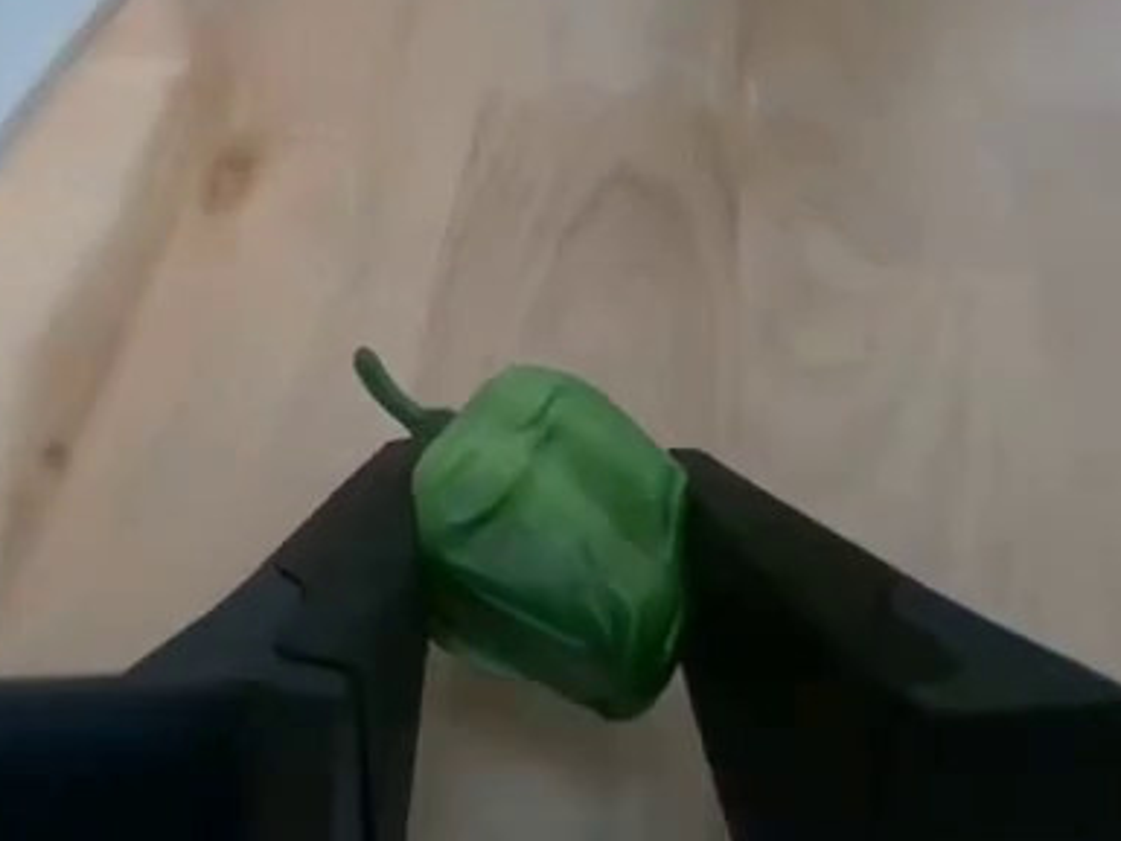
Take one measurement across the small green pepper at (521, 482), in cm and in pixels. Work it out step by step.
True span: about 3.1 cm
Edges: (502, 673), (533, 364)
Apparent span = sqrt((533 - 502)^2 + (673 - 364)^2) = 311 px
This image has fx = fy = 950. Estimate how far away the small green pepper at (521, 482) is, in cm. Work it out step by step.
Depth = focal length * true span / apparent span = 950 * 3.1 / 311 = 9.5 cm
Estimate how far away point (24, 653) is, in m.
0.117
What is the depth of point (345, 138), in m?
0.171
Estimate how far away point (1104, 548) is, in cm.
12.0
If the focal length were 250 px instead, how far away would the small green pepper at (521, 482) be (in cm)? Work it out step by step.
Depth = focal length * true span / apparent span = 250 * 3.1 / 311 = 2.5 cm
